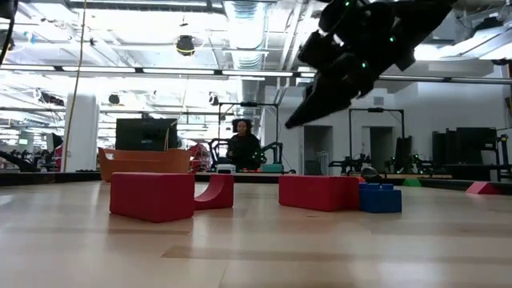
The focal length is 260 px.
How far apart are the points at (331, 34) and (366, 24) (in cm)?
7.2
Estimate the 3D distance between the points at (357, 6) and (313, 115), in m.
0.182
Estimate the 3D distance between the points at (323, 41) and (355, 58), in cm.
7.0
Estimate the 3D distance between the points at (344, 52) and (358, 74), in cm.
3.1
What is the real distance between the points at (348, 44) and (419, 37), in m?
0.101
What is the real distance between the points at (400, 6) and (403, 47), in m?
0.056
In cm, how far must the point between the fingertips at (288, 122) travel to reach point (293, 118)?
2.2
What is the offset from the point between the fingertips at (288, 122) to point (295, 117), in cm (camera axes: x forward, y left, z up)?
-2.2, -0.7, 0.6
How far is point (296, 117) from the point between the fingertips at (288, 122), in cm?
2.5
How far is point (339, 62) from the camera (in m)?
0.307
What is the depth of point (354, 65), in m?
0.307
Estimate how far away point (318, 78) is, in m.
0.357
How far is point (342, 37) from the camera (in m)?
0.412
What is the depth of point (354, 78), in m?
0.306
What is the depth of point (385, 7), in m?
0.378
